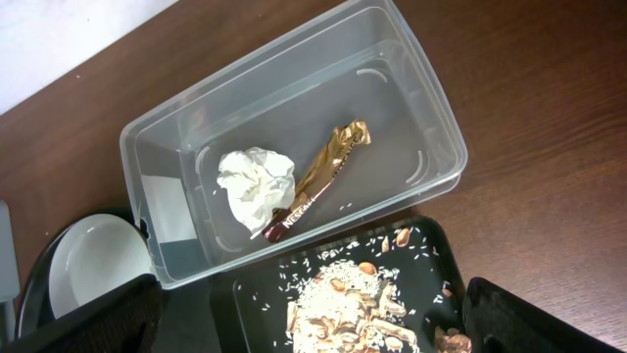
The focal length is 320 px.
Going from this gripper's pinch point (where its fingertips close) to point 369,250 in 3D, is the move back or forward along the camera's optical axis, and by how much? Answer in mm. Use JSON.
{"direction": "forward", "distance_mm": 263}

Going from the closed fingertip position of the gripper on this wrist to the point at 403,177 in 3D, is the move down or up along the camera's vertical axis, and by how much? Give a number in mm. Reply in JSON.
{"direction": "up", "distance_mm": 32}

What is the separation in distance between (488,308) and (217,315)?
369mm

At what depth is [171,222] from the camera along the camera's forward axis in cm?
36.6

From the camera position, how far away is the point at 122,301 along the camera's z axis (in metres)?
0.077

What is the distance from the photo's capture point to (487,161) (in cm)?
33.5

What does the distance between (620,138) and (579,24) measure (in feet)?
0.411

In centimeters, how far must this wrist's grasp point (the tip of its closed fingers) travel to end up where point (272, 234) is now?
27.2

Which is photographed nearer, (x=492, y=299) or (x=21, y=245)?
(x=492, y=299)

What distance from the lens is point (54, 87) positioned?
546 millimetres

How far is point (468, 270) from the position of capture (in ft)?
1.076

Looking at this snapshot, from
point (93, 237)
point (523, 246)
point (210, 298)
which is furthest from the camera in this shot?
point (93, 237)

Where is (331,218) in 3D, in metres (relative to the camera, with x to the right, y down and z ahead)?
(0.024, 0.049, 0.372)

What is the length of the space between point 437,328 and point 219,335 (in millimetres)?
247

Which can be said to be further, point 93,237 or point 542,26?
point 93,237

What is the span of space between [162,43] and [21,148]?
1.071 feet

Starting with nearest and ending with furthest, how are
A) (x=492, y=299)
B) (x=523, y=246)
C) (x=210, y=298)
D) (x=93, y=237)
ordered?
(x=492, y=299) < (x=523, y=246) < (x=210, y=298) < (x=93, y=237)

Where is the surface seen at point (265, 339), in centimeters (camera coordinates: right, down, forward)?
(-5.4, 19.7, 38.0)

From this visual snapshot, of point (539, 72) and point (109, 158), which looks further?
point (109, 158)

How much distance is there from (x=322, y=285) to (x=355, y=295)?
0.038m

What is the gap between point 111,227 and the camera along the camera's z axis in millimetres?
460

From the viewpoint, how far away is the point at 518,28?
0.343m

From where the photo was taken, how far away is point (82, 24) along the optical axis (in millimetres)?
469

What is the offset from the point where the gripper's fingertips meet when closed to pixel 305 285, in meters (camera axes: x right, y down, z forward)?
(-0.006, 0.094, 0.279)

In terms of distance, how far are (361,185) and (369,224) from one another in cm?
4.4

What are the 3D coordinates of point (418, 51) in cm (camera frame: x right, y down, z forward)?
(9.1, -10.5, 26.7)

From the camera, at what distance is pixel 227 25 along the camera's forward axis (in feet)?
1.493
